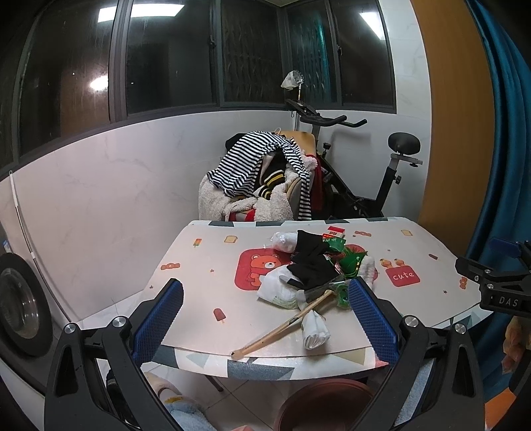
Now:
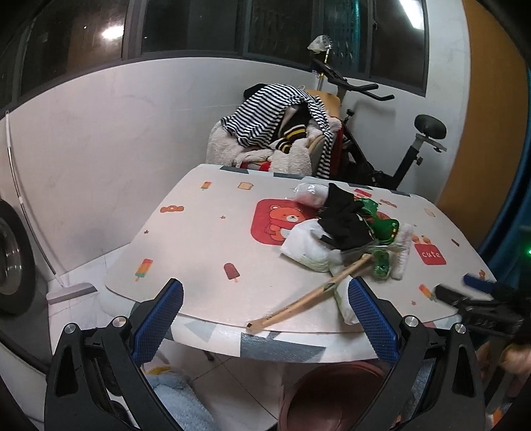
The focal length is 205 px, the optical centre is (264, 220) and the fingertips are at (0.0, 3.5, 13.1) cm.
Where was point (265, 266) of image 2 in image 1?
[246, 308]
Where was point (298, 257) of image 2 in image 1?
[271, 299]
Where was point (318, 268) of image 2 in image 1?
[288, 306]
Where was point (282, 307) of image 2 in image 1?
[258, 339]
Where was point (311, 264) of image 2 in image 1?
[282, 303]
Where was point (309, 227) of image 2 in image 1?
[279, 273]
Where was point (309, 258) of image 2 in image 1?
[279, 299]
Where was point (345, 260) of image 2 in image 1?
[308, 298]
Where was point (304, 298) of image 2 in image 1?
[274, 331]
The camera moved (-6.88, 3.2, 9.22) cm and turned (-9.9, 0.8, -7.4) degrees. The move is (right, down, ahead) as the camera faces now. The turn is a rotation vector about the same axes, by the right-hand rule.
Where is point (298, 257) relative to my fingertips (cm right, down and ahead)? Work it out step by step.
Same point in image 1: (271, 299)
Lens distortion: small
Corrected for the turn = (271, 299) rotated by (9.9, -0.8, 7.4) degrees = (260, 261)
Shift in x = 260 - 298 = -38 px
Pixels from centre = 260 - 264 = -4 px
Depth = (focal length * move right - pixels from centre * move ahead) / shift = (205 * (-6.88) - (-4) * 9.22) / (-38) = (-1410.4 - (-36.88)) / (-38) = -1373.52 / (-38) = 36.1 cm
Right of the camera: about 6.3 cm
Down from the camera: about 6.5 cm
Offset = (right, down, depth) - fingertips = (6.3, 6.5, 36.1) - (0.0, 3.5, 13.1) = (6.3, 3.0, 23.0) cm
Between the fingers? no
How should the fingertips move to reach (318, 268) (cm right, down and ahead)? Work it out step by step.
Same point in image 1: (288, 306)
Lens distortion: small
Corrected for the turn = (288, 306) rotated by (9.9, -0.8, 7.4) degrees = (275, 269)
Shift in x = 275 - 318 = -43 px
Pixels from centre = 275 - 264 = 11 px
Depth = (focal length * move right - pixels from centre * move ahead) / shift = (205 * (-6.88) - 11 * 9.22) / (-43) = (-1410.4 - 101.42) / (-43) = -1511.82 / (-43) = 35.2 cm
Right of the camera: about 9.7 cm
Down from the camera: about 8.5 cm
Offset = (right, down, depth) - fingertips = (9.7, 8.5, 35.2) - (0.0, 3.5, 13.1) = (9.7, 5.0, 22.1) cm
Between the fingers? no
